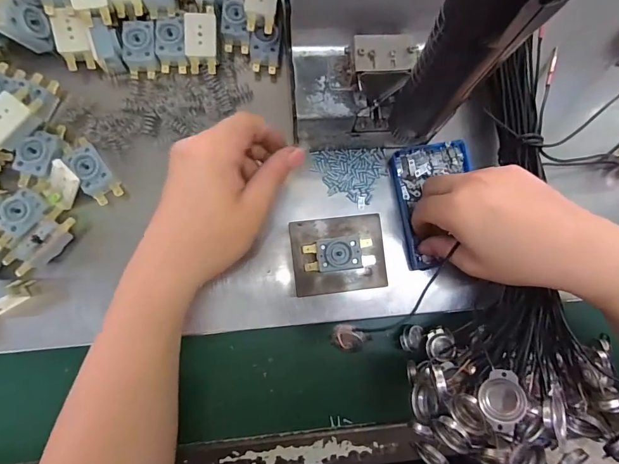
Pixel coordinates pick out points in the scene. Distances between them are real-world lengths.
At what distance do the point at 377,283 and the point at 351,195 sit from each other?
88 millimetres

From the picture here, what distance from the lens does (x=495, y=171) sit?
0.914 feet

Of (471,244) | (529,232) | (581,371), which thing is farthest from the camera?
(581,371)

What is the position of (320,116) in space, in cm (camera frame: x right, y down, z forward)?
(1.0, -8.5, 28.8)

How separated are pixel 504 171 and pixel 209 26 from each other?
0.921ft

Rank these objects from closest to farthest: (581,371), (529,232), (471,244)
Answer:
1. (529,232)
2. (471,244)
3. (581,371)

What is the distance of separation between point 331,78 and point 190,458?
345 millimetres

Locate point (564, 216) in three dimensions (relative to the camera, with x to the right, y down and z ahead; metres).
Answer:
(0.167, -0.010, 0.238)

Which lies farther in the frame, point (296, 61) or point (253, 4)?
point (253, 4)

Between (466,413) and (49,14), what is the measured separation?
0.45m

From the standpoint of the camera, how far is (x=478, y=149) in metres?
0.39

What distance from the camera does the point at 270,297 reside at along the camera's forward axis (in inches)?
13.69

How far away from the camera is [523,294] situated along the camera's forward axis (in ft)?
0.95

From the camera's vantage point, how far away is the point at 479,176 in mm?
274

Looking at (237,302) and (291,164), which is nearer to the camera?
(291,164)

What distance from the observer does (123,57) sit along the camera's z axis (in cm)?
35.8

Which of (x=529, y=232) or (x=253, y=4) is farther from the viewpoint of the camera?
(x=253, y=4)

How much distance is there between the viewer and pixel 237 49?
1.226 ft

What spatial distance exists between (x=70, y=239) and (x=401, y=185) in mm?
294

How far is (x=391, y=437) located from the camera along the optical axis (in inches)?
13.89

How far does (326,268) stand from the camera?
1.034ft

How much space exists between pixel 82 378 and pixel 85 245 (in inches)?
5.12

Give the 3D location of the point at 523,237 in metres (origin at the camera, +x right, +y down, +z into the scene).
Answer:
(0.143, 0.004, 0.245)
